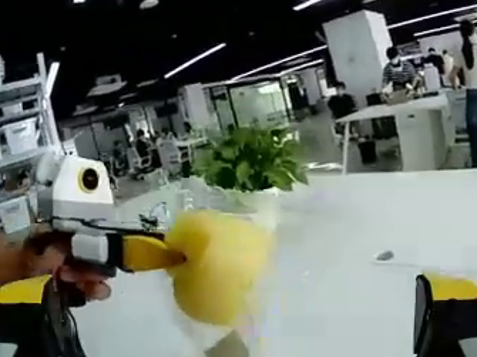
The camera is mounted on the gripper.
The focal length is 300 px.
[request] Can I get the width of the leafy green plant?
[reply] Just about 0.196 m.
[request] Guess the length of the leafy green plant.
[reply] close to 0.304 m
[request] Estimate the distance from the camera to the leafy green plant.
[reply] It's about 0.898 m away.
